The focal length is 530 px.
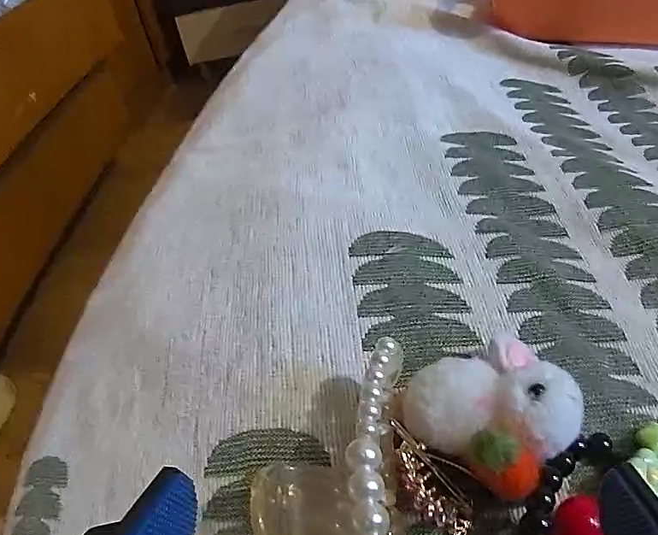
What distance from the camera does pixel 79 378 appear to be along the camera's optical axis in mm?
243

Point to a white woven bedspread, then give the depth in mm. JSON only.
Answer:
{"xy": [298, 178], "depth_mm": 290}

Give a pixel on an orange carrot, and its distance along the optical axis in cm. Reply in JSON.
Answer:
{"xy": [512, 472], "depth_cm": 12.9}

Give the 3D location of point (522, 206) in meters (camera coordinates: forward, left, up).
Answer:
(0.253, -0.097, 0.032)

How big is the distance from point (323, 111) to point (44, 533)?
295 millimetres

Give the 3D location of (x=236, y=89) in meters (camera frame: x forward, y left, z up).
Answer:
(0.443, 0.083, 0.157)

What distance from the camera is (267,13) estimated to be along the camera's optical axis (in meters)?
1.396

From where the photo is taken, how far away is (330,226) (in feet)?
0.834

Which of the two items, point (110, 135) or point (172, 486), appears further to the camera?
point (110, 135)

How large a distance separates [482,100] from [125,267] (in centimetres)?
25.1

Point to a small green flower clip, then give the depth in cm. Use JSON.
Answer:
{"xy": [655, 451], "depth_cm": 14.3}

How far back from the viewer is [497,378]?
15.1 cm

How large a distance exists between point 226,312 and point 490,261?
11.9 centimetres

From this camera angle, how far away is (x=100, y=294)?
11.50 inches

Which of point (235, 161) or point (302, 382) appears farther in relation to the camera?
point (235, 161)

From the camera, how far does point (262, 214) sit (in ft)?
0.898

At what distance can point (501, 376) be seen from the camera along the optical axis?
15.1 centimetres

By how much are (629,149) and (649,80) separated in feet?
0.294

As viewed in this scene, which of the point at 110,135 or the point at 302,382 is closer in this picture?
the point at 302,382

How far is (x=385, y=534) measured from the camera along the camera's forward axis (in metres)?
0.122
